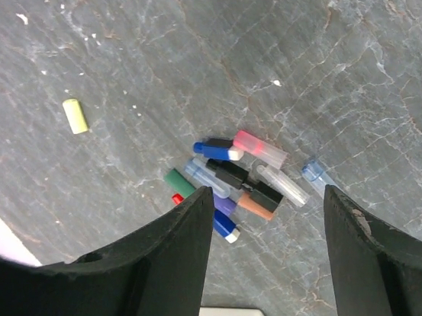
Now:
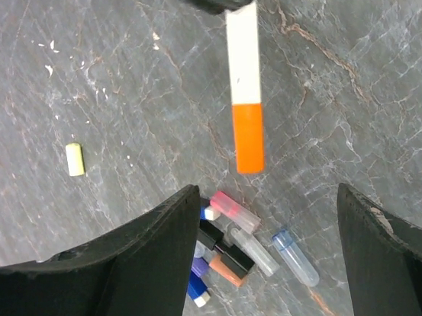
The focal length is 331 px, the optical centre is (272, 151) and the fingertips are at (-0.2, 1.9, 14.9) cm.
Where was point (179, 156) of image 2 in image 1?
[192, 99]
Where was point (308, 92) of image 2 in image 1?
[333, 13]
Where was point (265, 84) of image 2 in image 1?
[283, 8]
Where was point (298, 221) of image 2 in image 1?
[327, 151]
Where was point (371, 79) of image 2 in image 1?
out of view
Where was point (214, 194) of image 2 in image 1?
[236, 134]
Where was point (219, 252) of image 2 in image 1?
[246, 190]
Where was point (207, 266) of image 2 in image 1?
[234, 205]
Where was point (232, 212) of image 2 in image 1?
[257, 150]
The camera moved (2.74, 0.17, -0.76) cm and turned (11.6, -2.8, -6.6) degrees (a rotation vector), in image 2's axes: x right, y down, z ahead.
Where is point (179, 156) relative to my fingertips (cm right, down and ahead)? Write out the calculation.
Same point in image 1: (192, 99)
Lens distortion: small
Corrected for the turn = (192, 99) rotated by (-11.6, 2.8, 6.6) degrees = (212, 159)
Parallax in x = 212 − 179 = 33 px
Pixels from centre = 212 − 272 = -60 px
Depth = (focal length × move right − pixels from centre × move ahead) / parallax = (331 × 2.74 − (-60) × (-0.76)) / 33 = (906.94 − 45.6) / 33 = 861.34 / 33 = 26.1 cm
Right of the camera = (x − centre x) × depth / focal length = (179 − 272) × 26.1 / 331 = -7.3 cm
Down from the camera = (y − centre y) × depth / focal length = (156 − 151) × 26.1 / 331 = 0.4 cm
Offset = (right, down, depth) − fingertips = (-7.3, 0.4, 26.1) − (-0.2, 1.9, 14.9) = (-7.1, -1.5, 11.2) cm
Is that point where the fingertips would close? no
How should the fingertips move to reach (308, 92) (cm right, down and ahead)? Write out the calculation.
Same point in image 1: (333, 13)
Lens distortion: small
Corrected for the turn = (333, 13) rotated by (-11.6, 2.8, 6.6) degrees = (357, 94)
Parallax in x = 357 − 308 = 49 px
Pixels from centre = 357 − 272 = 85 px
Depth = (focal length × move right − pixels from centre × move ahead) / parallax = (331 × 2.74 − 85 × (-0.76)) / 49 = (906.94 − (-64.6)) / 49 = 971.54 / 49 = 19.8 cm
Right of the camera = (x − centre x) × depth / focal length = (308 − 272) × 19.8 / 331 = 2.2 cm
Down from the camera = (y − centre y) × depth / focal length = (92 − 151) × 19.8 / 331 = -3.5 cm
Offset = (right, down, depth) − fingertips = (2.2, -3.5, 19.8) − (-0.2, 1.9, 14.9) = (2.4, -5.4, 4.9) cm
Is that point where the fingertips would close? no
